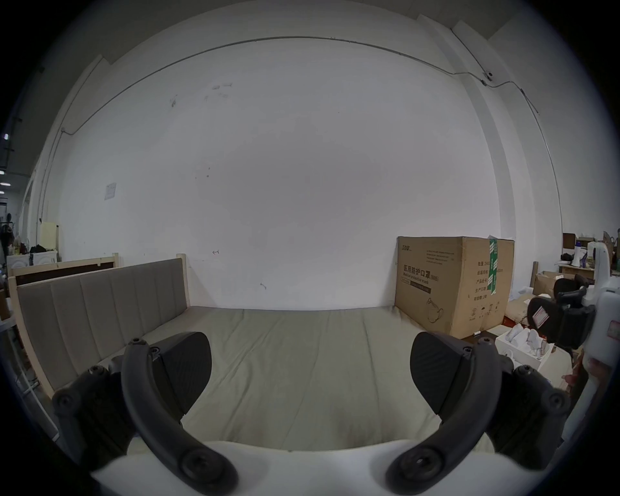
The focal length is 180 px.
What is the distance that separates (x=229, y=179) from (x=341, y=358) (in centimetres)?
123.1

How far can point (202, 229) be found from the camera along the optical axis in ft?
3.70

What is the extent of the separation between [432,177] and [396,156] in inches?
13.70

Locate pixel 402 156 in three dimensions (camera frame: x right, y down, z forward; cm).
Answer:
(69.7, -69.7, 116.2)

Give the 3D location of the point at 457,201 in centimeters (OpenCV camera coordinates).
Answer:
(124.0, -40.0, 119.0)

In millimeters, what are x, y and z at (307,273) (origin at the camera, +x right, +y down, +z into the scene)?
(-20, 158, 1177)

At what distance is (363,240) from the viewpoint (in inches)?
46.67

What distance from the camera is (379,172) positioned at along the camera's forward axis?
1165 mm

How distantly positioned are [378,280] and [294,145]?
3.589ft

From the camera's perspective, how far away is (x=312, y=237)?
1.17 meters

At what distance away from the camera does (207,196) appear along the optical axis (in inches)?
44.08

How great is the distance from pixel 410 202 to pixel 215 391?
149.9 centimetres

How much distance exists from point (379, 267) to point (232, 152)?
1.31 metres

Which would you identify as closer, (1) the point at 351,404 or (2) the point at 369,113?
(1) the point at 351,404

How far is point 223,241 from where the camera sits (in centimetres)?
114.1

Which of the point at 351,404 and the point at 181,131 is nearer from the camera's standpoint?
the point at 351,404

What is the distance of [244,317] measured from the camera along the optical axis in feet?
3.34

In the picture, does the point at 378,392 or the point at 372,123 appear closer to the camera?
the point at 378,392

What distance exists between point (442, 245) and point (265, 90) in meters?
1.65

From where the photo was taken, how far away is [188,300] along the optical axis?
43.99 inches

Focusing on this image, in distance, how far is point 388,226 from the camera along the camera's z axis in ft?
3.90
